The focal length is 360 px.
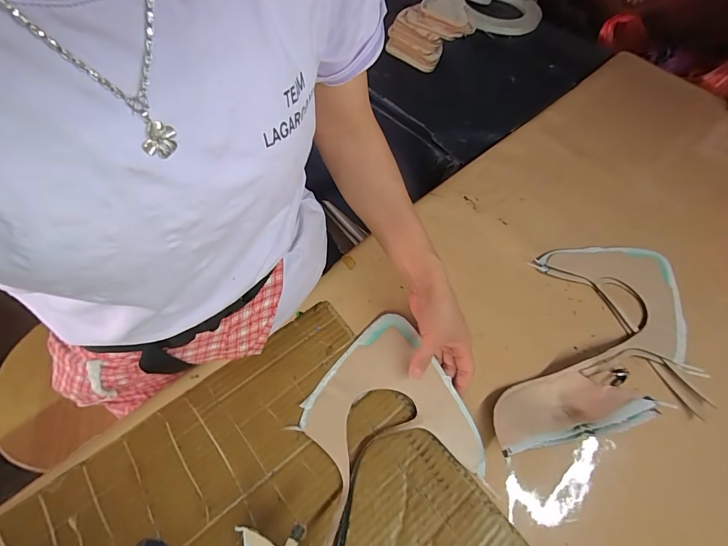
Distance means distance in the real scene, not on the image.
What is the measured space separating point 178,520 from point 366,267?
1.190 feet

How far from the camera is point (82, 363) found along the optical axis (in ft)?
1.273

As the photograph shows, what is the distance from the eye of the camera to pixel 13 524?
354 millimetres

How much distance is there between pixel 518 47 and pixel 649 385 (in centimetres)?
83.7

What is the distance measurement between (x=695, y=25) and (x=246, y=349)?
1.372 m

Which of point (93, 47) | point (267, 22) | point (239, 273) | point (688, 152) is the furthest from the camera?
point (688, 152)

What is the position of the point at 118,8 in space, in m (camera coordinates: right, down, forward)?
(-0.101, -0.109, 0.141)

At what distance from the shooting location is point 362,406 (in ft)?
1.446

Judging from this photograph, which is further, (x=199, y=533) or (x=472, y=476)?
(x=472, y=476)

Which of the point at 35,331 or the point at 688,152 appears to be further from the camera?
the point at 688,152

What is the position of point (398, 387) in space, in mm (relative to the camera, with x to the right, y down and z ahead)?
(41, 139, 444)

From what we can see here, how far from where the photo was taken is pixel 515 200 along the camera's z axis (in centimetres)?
61.6

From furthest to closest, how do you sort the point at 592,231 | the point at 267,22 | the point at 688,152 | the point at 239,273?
the point at 688,152 > the point at 592,231 > the point at 239,273 > the point at 267,22

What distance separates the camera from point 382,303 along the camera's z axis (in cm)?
50.5

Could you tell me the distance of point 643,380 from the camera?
0.513 m

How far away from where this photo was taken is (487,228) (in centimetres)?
59.1

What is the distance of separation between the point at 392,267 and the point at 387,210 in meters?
0.133

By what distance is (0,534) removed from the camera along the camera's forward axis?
0.348 m

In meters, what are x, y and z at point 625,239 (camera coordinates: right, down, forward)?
(0.406, -0.053, 0.573)

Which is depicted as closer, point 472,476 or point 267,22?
point 267,22

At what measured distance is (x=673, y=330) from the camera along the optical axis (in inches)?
20.66

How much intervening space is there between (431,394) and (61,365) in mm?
432

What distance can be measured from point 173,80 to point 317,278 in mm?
301
